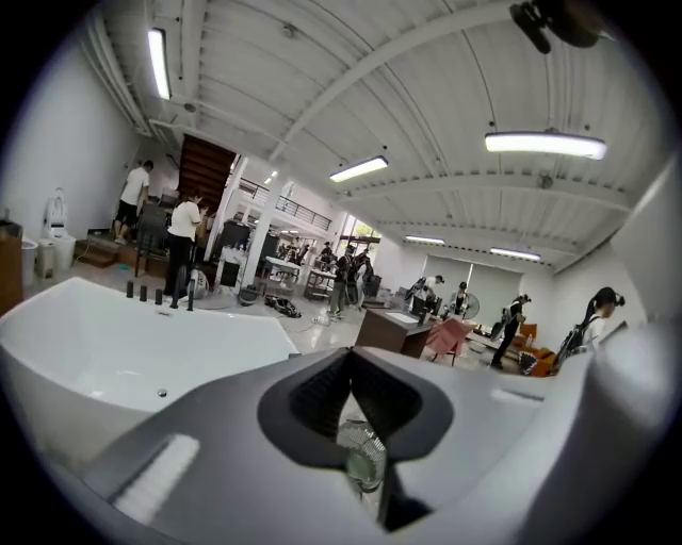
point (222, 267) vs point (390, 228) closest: Point (222, 267)
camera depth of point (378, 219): 485 cm
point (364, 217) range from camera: 452 cm
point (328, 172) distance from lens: 300 cm
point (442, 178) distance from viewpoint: 201 cm
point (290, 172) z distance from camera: 299 cm
